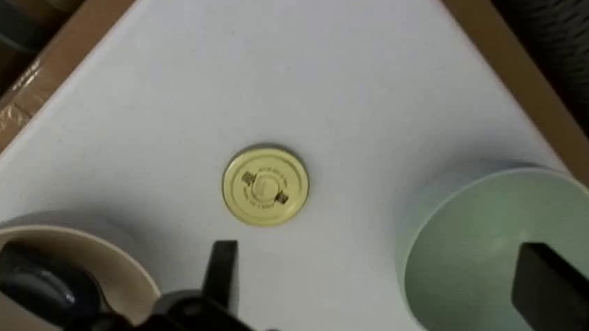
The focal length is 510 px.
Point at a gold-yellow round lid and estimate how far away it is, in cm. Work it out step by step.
Location: (264, 177)
Edges: (222, 186), (308, 186)
Size in pixels = 308 - 222 = 86 px
Physical size ≈ 6.5 cm
Distance = focal length * physical size / size in pixels = 510 * 6.5 / 86 = 38.5 cm
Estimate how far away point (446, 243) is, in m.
0.41
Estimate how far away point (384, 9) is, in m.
0.35
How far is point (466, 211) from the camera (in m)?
0.40
